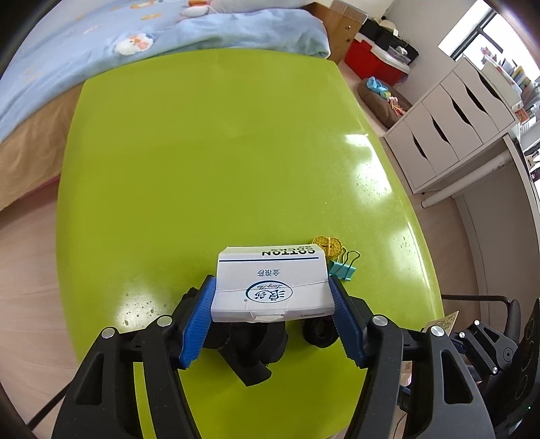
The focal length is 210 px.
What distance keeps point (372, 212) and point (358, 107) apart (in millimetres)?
212

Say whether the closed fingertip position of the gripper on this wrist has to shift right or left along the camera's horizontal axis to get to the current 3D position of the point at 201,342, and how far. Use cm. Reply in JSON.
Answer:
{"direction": "left", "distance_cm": 3.2}

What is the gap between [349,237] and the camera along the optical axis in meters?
0.202

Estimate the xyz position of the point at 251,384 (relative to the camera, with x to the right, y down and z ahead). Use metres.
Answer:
(-0.014, 0.104, 0.110)

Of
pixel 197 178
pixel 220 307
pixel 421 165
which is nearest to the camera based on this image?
pixel 220 307

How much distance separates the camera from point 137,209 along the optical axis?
0.155 m

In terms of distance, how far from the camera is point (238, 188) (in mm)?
186

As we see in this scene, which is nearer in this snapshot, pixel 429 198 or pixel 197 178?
pixel 197 178

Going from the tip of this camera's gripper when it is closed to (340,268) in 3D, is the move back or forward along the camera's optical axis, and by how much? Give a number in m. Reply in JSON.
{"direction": "forward", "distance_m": 0.047}

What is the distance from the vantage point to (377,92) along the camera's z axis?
914 millimetres

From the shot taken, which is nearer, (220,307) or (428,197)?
(220,307)

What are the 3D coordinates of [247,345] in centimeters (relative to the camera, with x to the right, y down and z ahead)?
(-1.6, 7.6, 12.0)

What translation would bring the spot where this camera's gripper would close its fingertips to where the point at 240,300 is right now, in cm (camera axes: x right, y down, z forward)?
(-1.7, 0.3, -2.6)

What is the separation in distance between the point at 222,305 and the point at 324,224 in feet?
0.434

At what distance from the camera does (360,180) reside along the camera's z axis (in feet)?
0.767

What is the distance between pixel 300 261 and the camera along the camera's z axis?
0.387 feet

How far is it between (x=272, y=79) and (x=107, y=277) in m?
0.326

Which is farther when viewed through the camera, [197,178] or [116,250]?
[197,178]

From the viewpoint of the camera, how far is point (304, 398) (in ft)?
0.461

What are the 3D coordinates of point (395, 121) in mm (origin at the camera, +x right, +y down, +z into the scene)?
(680, -596, 893)

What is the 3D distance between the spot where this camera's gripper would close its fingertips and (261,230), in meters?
0.060

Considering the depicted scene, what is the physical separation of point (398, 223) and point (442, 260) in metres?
0.907

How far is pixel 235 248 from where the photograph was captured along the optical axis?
0.424ft

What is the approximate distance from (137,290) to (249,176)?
14.3 cm

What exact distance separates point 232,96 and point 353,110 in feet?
0.654

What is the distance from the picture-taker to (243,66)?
25.2cm

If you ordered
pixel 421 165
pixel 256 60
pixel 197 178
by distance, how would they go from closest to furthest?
pixel 197 178 < pixel 256 60 < pixel 421 165
